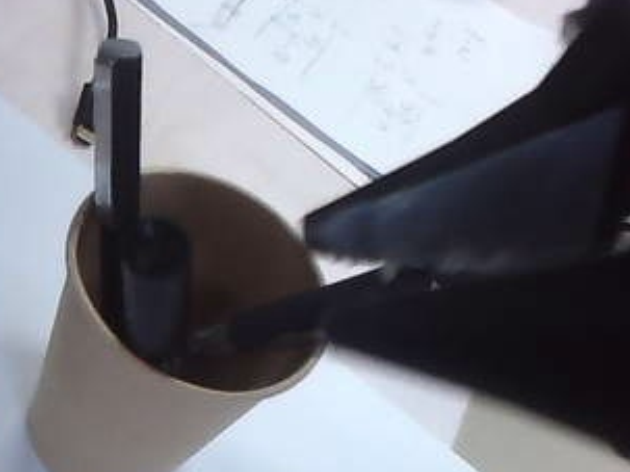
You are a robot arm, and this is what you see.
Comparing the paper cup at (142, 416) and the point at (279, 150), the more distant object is the point at (279, 150).
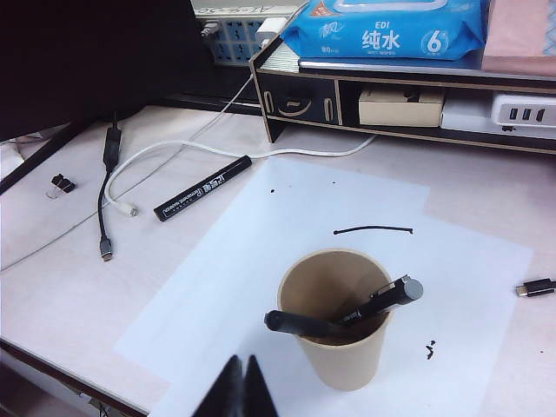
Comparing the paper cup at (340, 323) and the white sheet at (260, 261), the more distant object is the white sheet.
